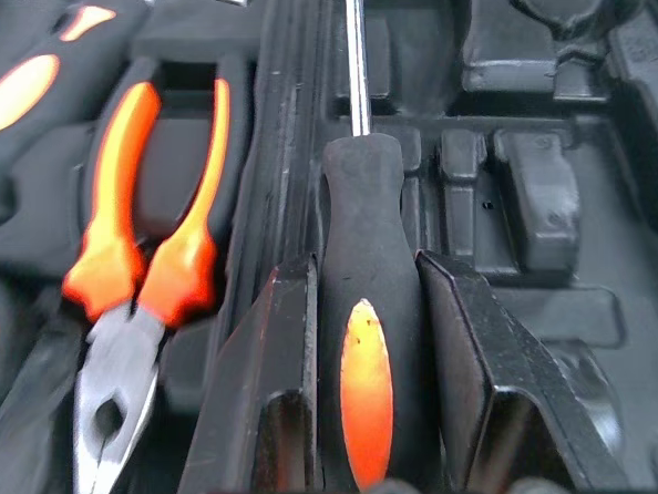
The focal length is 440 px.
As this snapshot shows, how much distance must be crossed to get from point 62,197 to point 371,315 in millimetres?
109

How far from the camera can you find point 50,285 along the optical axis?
0.129 metres

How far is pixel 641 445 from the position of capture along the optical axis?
11.8cm

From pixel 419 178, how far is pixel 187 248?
0.075 metres

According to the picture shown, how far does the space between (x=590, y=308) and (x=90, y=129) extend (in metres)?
0.173

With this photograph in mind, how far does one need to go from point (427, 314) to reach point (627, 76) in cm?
13.6

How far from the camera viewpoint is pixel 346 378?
0.246 ft

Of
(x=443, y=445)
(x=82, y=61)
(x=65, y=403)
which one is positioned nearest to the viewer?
(x=443, y=445)

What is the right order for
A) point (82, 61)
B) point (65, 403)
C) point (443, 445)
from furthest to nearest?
point (82, 61), point (65, 403), point (443, 445)

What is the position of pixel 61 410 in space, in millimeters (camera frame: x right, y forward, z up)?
(-68, 110, -41)

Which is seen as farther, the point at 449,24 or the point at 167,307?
the point at 449,24

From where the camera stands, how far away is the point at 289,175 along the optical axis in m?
0.133

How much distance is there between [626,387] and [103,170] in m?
0.170

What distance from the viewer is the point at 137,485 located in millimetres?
105

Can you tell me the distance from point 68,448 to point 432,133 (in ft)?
0.469

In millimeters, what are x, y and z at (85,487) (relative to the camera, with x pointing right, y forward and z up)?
(-56, 99, -55)

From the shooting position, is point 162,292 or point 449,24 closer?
point 162,292

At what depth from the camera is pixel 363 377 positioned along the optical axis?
0.074 metres

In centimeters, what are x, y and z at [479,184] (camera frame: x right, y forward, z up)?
(5.0, 14.4, 2.1)

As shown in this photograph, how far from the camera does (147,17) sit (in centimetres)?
17.2

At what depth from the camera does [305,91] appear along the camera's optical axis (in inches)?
5.82

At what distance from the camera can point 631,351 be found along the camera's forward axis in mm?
129

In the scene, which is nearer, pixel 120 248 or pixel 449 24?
pixel 120 248
